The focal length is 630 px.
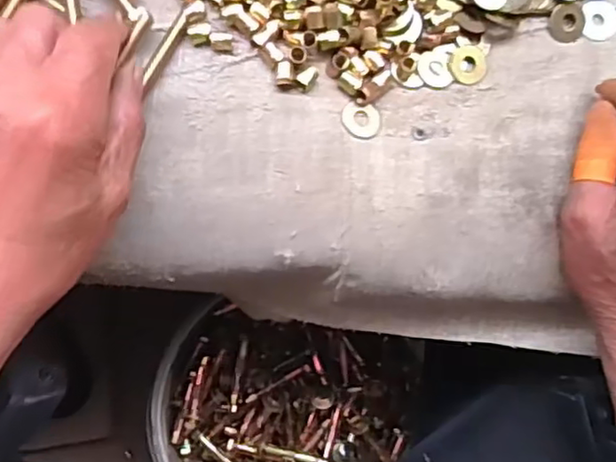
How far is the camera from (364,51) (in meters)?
0.33

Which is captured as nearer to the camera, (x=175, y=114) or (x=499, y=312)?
(x=175, y=114)

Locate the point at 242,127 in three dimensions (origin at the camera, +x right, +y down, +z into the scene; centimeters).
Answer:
(-3.3, -5.3, 32.4)

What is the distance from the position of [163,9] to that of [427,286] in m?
0.20

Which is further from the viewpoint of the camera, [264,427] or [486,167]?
[264,427]

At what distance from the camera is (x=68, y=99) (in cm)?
22.2

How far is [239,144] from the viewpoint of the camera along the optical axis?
0.32 m

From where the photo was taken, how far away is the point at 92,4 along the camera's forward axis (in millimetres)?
327

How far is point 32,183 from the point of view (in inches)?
8.81

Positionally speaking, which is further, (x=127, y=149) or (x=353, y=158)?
(x=353, y=158)

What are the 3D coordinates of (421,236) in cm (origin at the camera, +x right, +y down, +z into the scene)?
(5.9, 0.3, 33.0)

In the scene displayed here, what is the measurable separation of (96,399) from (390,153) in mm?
559

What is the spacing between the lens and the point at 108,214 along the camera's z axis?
0.832 ft

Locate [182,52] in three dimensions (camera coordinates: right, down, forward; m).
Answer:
(-0.065, -0.093, 0.329)

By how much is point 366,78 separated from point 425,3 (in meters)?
0.05

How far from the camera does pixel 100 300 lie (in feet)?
2.50

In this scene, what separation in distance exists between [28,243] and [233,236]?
11.3 cm

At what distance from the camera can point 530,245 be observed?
0.34 m

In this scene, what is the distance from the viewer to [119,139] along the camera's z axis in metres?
0.26

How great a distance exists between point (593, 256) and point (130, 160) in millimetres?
226

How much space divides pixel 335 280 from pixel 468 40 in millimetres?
150

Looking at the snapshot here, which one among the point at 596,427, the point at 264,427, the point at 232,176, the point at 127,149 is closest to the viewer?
the point at 127,149

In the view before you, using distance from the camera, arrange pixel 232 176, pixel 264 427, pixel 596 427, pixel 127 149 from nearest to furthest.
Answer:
pixel 127 149, pixel 232 176, pixel 596 427, pixel 264 427
